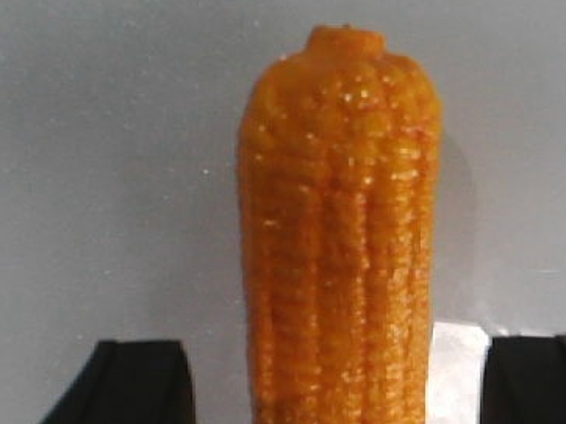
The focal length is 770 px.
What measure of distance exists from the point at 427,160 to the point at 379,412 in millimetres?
54

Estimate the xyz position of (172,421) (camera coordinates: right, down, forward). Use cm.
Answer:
(-1.4, 2.7, 10.2)

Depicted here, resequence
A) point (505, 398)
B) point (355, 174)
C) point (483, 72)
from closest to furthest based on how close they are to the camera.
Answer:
1. point (505, 398)
2. point (355, 174)
3. point (483, 72)

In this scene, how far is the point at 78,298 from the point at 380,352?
88 millimetres

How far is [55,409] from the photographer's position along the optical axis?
0.319 ft

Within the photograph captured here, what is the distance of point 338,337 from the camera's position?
6.35 inches

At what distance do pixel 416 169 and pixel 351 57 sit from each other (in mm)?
27

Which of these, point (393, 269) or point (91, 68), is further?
point (91, 68)

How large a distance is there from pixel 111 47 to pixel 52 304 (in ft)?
0.229

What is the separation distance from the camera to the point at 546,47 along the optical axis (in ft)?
0.617

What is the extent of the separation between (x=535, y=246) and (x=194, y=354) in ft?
0.305

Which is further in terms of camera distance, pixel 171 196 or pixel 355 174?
pixel 171 196

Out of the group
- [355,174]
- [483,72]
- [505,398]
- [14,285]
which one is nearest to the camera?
[505,398]

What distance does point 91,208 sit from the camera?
206 millimetres

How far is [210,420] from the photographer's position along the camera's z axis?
208 millimetres

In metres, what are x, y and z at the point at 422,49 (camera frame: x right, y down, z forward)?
(0.035, -0.041, 0.191)

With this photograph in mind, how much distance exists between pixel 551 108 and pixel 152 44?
102 mm

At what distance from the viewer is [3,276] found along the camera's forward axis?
0.210m

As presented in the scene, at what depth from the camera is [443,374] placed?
0.657 ft

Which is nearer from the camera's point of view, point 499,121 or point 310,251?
point 310,251

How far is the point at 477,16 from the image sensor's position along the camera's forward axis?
189 mm

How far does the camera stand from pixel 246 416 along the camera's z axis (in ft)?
0.679

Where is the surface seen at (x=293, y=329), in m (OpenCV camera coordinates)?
(0.002, 0.025, 0.162)
